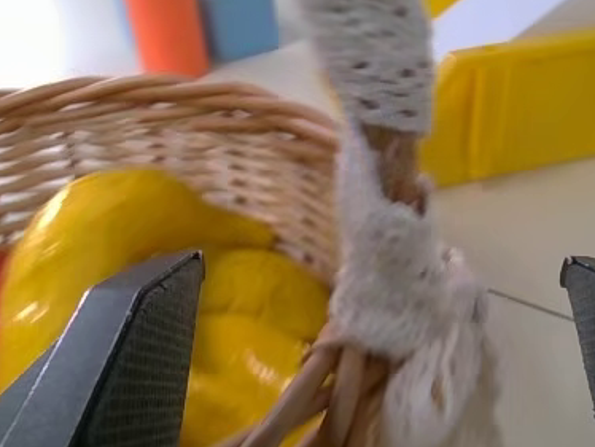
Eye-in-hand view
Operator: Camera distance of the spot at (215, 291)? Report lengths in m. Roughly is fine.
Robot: That's 0.21 m.
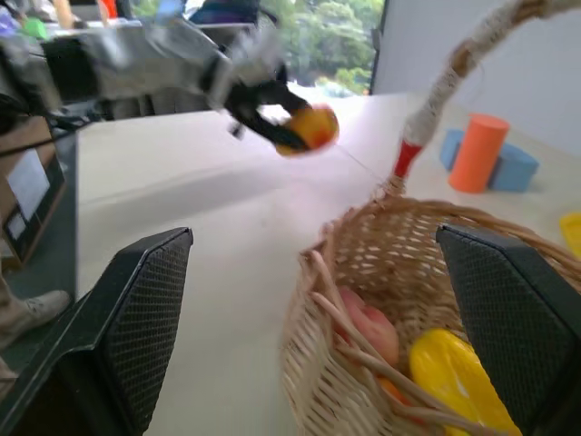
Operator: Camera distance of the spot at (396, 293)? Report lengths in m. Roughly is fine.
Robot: That's 0.30 m.
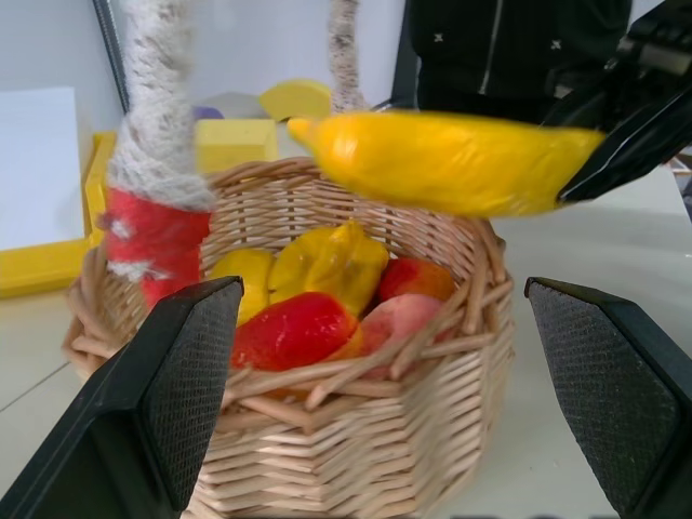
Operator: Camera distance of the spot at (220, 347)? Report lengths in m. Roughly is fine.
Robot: That's 0.09 m.
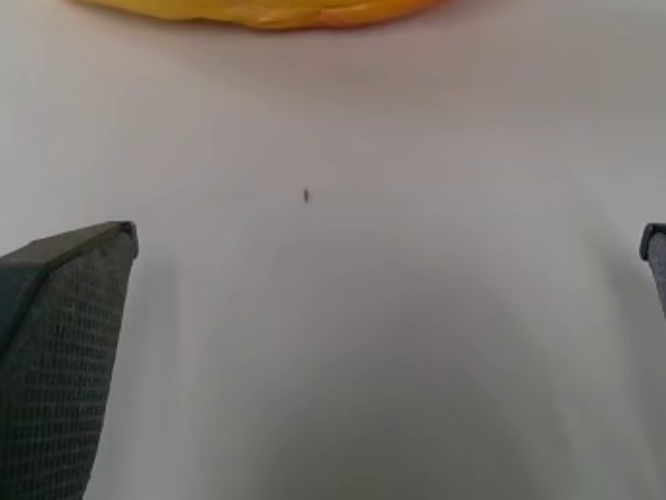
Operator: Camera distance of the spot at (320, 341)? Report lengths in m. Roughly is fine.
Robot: That's 0.12 m.
